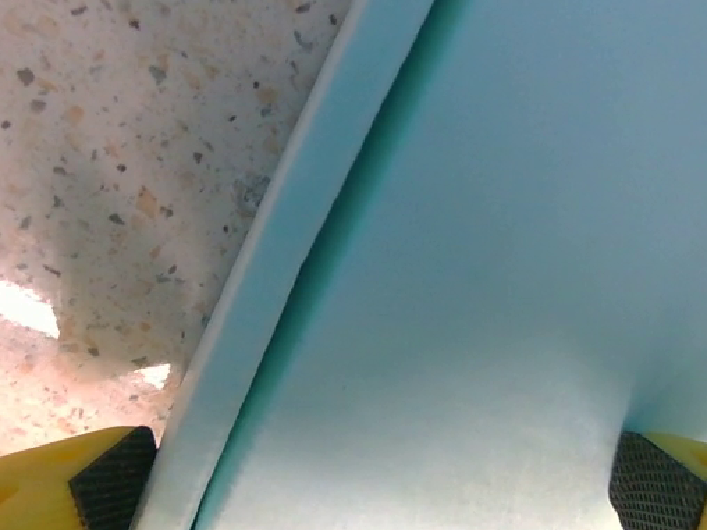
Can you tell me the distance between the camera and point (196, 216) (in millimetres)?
101

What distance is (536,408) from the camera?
96mm

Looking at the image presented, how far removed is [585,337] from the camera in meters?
0.094

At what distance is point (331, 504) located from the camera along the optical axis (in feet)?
0.303

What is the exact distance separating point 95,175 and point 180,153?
1.5cm

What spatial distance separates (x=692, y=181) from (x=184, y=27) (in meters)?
0.089

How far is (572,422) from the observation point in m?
0.099

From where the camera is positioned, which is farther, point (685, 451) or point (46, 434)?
point (46, 434)

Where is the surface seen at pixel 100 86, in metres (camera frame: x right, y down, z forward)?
(-0.042, -0.029, 0.090)

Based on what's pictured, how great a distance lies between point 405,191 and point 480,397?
0.039 m

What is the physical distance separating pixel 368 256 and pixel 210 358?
0.027 m

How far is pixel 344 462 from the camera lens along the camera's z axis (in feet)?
0.298

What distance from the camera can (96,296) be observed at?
10.3 cm

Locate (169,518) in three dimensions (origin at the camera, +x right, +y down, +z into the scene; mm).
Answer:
(-28, 39, 85)

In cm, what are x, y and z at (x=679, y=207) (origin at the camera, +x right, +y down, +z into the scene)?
(5.6, -1.0, 9.0)

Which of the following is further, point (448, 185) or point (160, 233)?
point (160, 233)

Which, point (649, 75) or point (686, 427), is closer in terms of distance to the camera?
point (649, 75)

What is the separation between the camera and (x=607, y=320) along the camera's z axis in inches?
3.70

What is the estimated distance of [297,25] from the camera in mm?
92
